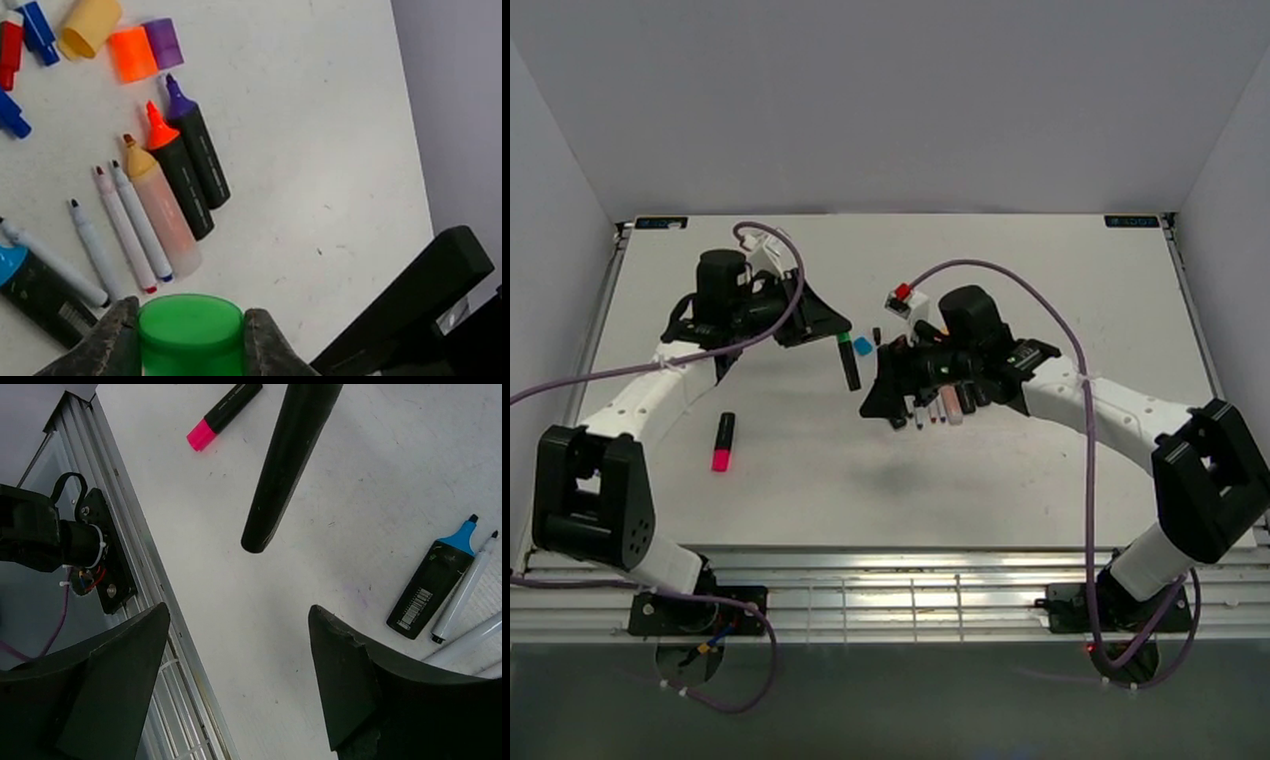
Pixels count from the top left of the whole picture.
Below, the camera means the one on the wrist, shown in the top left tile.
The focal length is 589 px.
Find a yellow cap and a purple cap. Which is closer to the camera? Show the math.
Yellow cap: at (92, 21), depth ≈ 33.4 cm
Purple cap: at (163, 42), depth ≈ 38.3 cm
Compare the depths: 33.4 < 38.3
Answer: yellow cap
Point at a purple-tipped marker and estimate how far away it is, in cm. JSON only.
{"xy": [199, 159], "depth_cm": 40.6}
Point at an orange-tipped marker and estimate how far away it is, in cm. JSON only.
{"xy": [174, 181], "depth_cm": 39.1}
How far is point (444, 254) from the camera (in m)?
0.207
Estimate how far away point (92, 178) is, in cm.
35.4
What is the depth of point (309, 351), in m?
0.537
